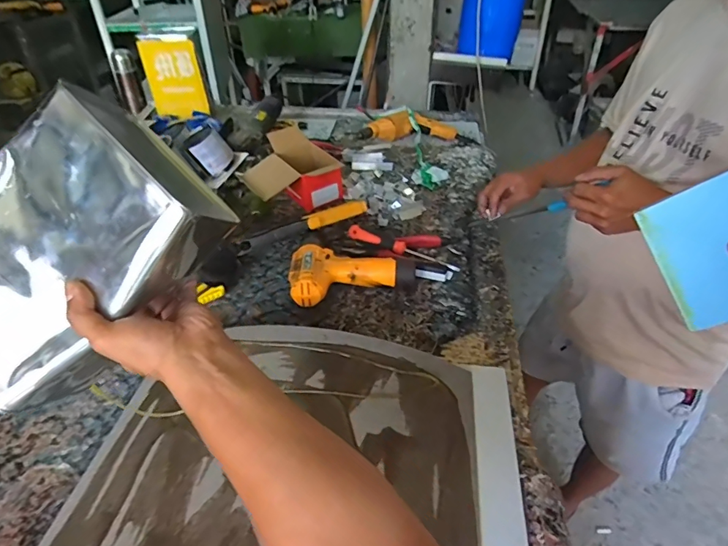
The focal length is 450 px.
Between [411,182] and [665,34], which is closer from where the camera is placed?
[665,34]

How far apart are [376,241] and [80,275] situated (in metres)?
0.492

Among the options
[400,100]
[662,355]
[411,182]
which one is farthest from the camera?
[400,100]

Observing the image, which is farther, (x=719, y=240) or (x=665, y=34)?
(x=665, y=34)

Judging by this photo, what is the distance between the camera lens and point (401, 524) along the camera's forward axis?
0.875ft

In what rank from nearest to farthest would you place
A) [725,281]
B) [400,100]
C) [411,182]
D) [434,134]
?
1. [725,281]
2. [411,182]
3. [434,134]
4. [400,100]

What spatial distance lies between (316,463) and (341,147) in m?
0.970

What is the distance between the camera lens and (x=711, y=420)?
60.25 inches

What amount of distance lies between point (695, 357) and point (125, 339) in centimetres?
81.8

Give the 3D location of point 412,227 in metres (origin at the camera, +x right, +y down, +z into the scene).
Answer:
(0.096, -0.091, 0.890)

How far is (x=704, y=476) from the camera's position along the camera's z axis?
1419 mm

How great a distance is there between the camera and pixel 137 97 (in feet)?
4.609

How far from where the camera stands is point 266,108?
132.4 cm

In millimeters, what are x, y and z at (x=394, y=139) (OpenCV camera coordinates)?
(83, -370, 1234)

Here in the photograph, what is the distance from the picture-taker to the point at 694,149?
1.993 feet

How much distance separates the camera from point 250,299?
72.2 cm

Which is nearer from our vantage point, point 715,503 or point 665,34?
point 665,34

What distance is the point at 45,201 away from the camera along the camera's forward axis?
363mm

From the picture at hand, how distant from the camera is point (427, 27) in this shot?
1955mm

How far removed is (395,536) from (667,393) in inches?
28.28

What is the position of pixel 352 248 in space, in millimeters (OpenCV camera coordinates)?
(-21, -44, 816)

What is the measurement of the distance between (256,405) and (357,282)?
422 millimetres

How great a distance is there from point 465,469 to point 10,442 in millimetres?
528
